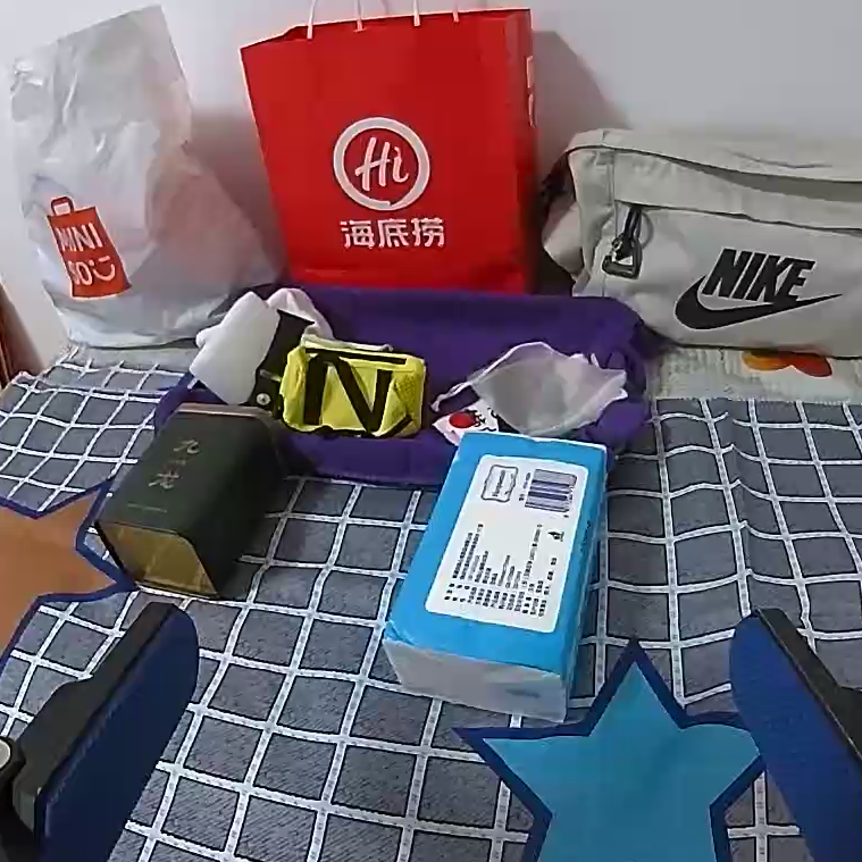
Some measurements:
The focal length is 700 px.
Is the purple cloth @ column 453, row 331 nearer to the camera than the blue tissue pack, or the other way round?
blue tissue pack
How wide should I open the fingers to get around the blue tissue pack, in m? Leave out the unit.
0.090
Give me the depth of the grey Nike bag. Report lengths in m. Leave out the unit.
0.532
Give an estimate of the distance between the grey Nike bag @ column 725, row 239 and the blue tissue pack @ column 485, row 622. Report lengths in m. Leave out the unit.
0.380
